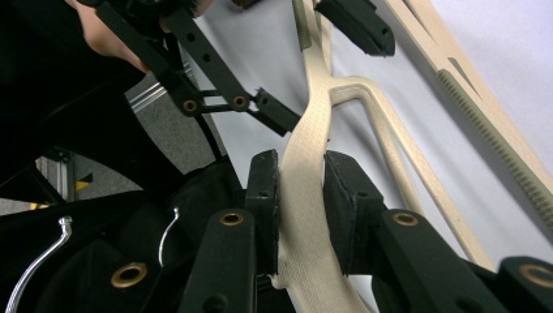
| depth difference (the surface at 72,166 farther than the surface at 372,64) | 1133 mm. |
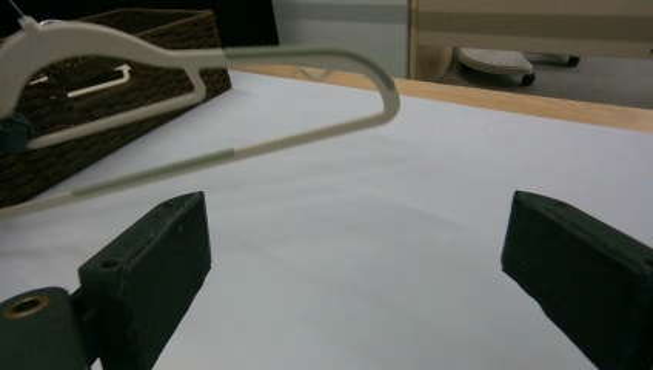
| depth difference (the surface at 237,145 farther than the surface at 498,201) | 130 mm. |
